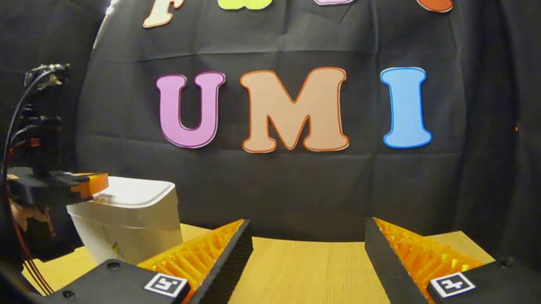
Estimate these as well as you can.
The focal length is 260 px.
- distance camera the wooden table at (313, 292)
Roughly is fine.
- It's roughly 0.50 m from the lens.
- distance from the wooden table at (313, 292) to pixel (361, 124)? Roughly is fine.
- Best guess: 0.55 m.
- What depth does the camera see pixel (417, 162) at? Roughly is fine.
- 0.69 m or so.
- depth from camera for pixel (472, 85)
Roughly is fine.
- The camera is 0.62 m from pixel (472, 85).
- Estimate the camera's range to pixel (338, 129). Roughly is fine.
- Maybe 0.76 m.
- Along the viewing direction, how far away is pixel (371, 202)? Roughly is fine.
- 0.75 m, roughly.
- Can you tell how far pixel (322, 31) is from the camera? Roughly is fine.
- The depth is 0.77 m.
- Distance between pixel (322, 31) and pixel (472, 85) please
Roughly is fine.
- roughly 0.55 m
